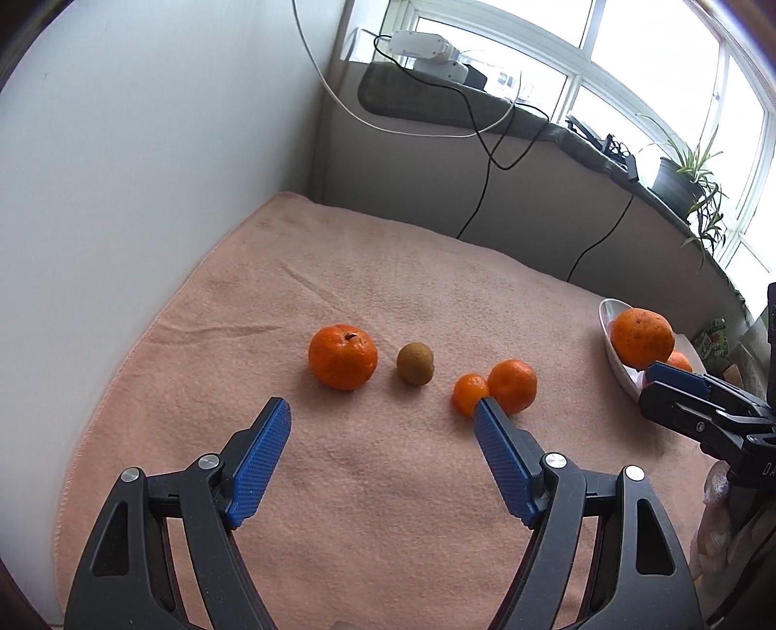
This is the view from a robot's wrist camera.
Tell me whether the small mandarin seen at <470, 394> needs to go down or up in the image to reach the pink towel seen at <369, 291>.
up
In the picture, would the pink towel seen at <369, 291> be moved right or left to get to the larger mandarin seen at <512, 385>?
right
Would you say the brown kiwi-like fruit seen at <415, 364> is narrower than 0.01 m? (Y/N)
N.
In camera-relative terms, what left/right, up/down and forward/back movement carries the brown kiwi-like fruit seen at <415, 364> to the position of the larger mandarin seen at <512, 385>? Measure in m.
right 0.06; down 0.02; back 0.00
